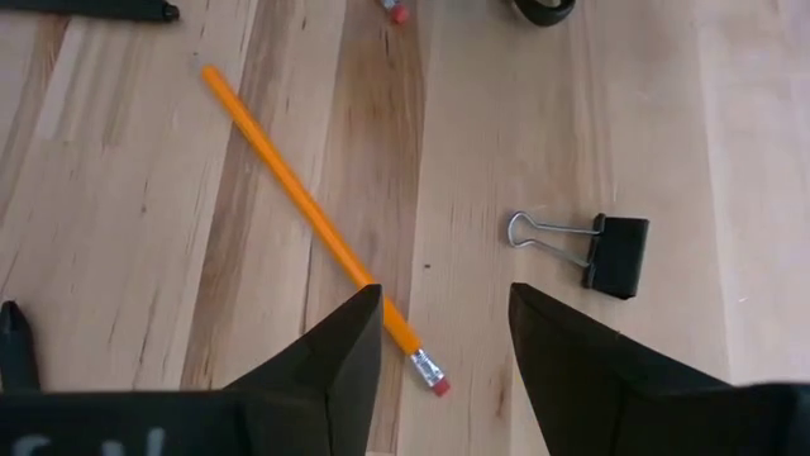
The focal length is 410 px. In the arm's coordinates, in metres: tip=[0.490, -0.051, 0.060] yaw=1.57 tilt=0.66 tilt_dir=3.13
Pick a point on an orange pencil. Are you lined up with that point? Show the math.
Orange pencil: pixel (398, 327)
Spot straight below the gripper: (436, 317)
Offset right in the image: about -0.015 m
Offset up in the image: about -0.004 m
Image right, in the arm's axes = (cos(yaw), sin(yaw)) = (cos(1.57), sin(1.57)) = (0.001, 1.000)
Image up, in the arm's axes = (-sin(yaw), cos(yaw)) = (-1.000, 0.001)
Move = offset right * image right + offset up * image up = -0.015 * (0.001, 1.000) + (-0.004) * (-1.000, 0.001) = (0.004, -0.015) m
Target = tip + move = (0.490, -0.051) + (0.004, -0.015) = (0.494, -0.066) m
Length of the move = sqrt(0.004^2 + (-0.015)^2) = 0.016 m
Lined up (within 0.02 m)? 0.016 < 0.02, so yes
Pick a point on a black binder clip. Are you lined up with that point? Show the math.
Black binder clip: pixel (611, 266)
Spot straight below the gripper: (436, 317)
Offset right in the image: about 0.071 m
Offset up in the image: about 0.020 m
Image right, in the arm's axes = (cos(yaw), sin(yaw)) = (cos(1.57), sin(1.57)) = (0.001, 1.000)
Image up, in the arm's axes = (-sin(yaw), cos(yaw)) = (-1.000, 0.001)
Move = offset right * image right + offset up * image up = 0.071 * (0.001, 1.000) + 0.020 * (-1.000, 0.001) = (-0.020, 0.071) m
Target = tip + move = (0.490, -0.051) + (-0.020, 0.071) = (0.470, 0.020) m
Length of the move = sqrt((-0.020)^2 + 0.071^2) = 0.074 m
Lined up (within 0.02 m)? 0.074 >= 0.02, so no
